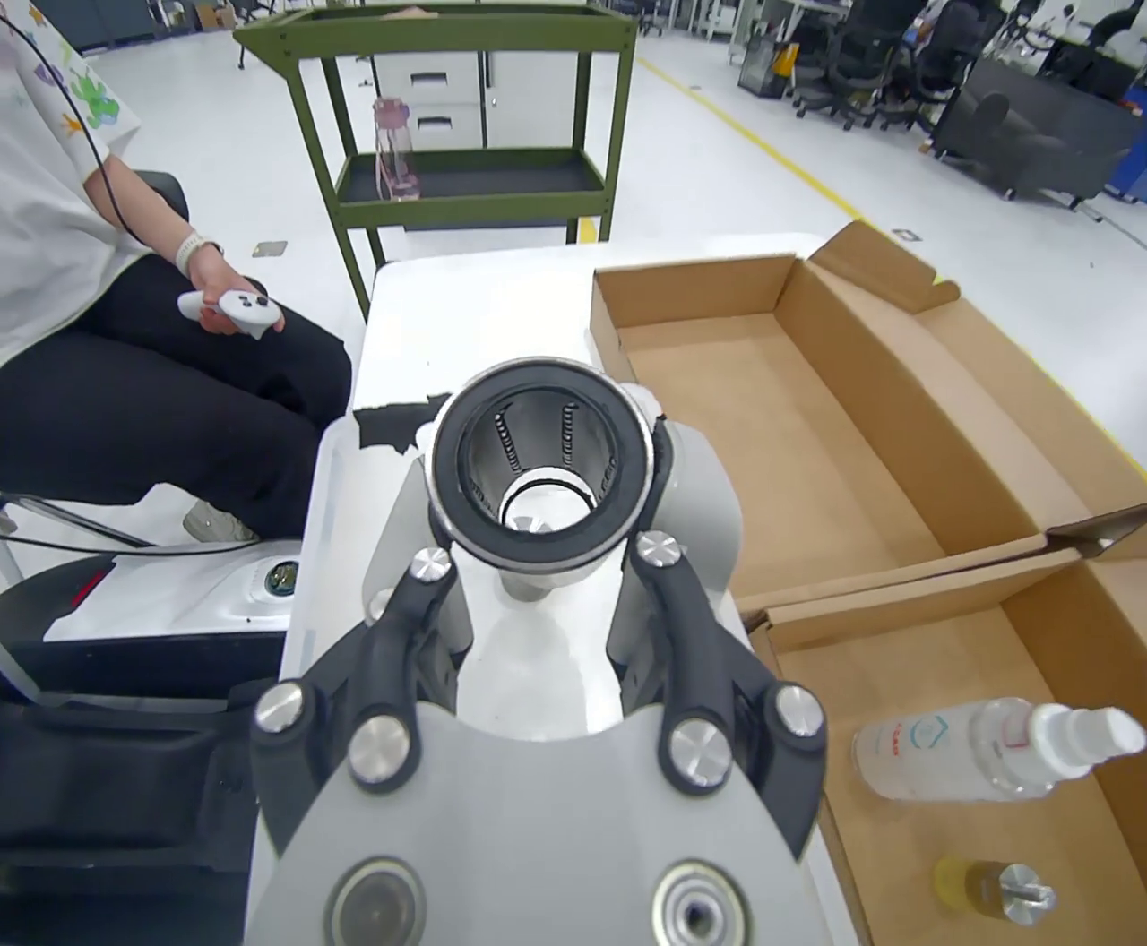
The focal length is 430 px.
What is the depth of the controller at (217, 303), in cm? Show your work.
Real span ≈ 12.2 cm
Endpoints: (182, 293), (277, 321)
Span in the image = √((277 - 182)² + (321 - 293)²) = 99 px
Depth = focal length · real span / span in the image = 430 · 12.2 / 99 = 53.0 cm
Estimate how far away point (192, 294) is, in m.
0.523
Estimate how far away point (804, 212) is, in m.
1.890
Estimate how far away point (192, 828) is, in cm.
42.9
